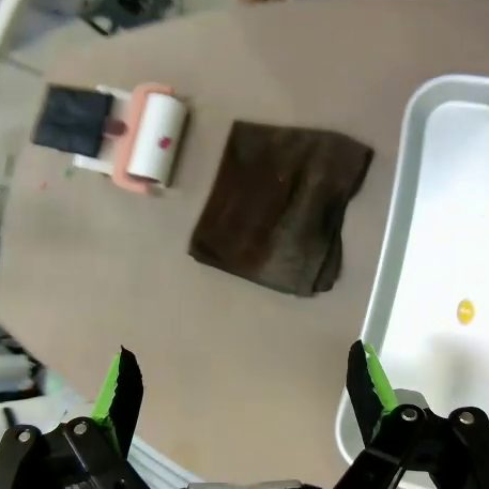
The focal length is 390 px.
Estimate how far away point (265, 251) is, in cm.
37.9
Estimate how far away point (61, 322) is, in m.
0.58
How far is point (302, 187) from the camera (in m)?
0.37
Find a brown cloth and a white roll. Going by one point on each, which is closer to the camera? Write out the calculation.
Brown cloth: at (272, 218), depth ≈ 38.2 cm
White roll: at (162, 120), depth ≈ 44.7 cm
Depths: 38.2 < 44.7
Answer: brown cloth
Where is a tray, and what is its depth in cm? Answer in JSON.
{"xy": [478, 232], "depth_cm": 28.2}
